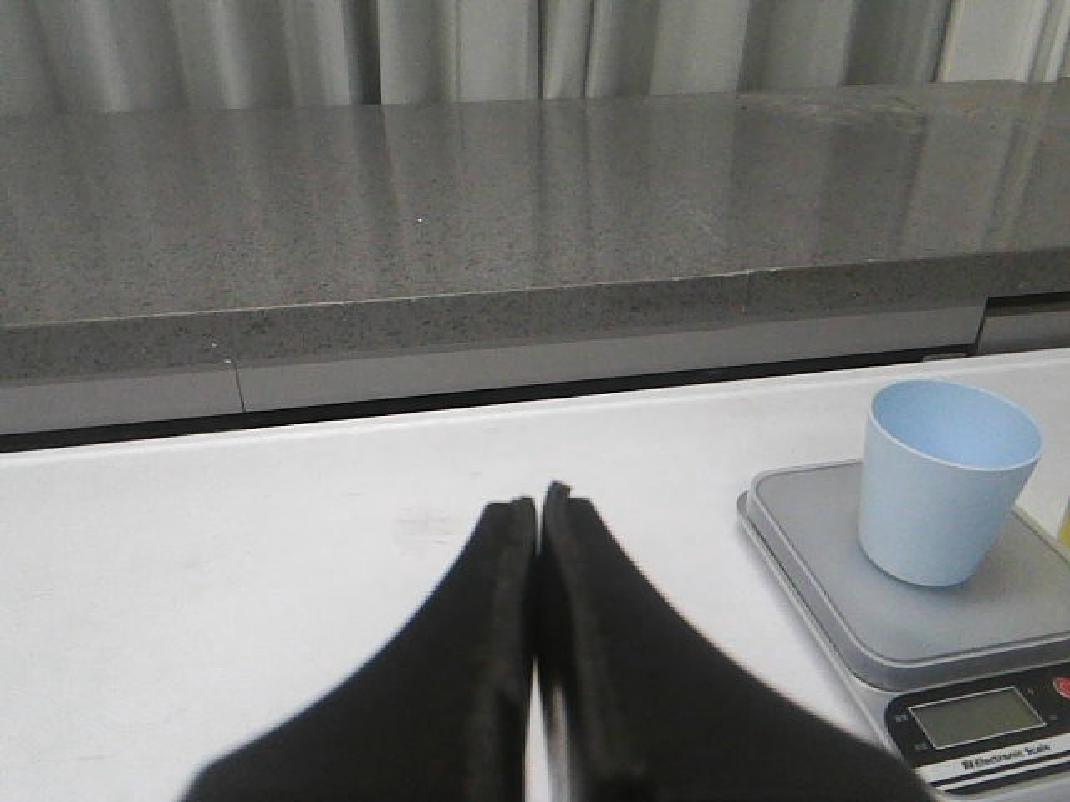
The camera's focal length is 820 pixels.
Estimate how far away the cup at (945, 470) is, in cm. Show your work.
Actual span ≈ 10.1 cm
Opposite edges: (921, 583), (965, 384)
Apparent span = √((965 - 921)² + (583 - 384)²) = 204 px
Distance = focal length × actual span / apparent span = 820 × 10.1 / 204 = 40.6 cm
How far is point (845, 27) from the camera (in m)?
1.187
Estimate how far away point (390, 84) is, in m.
1.110
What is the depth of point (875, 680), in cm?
37.6
